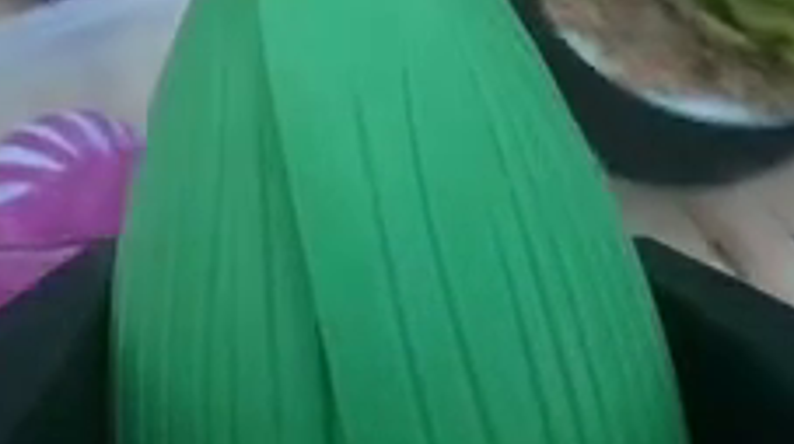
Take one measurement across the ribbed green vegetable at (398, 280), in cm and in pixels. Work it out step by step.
Real size: about 4.0 cm
Opposite edges: (109, 337), (627, 236)
Size in pixels = sqrt((627 - 109)^2 + (337 - 236)^2) = 528 px
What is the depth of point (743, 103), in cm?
26.2
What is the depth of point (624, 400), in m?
0.078
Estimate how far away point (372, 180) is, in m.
0.078
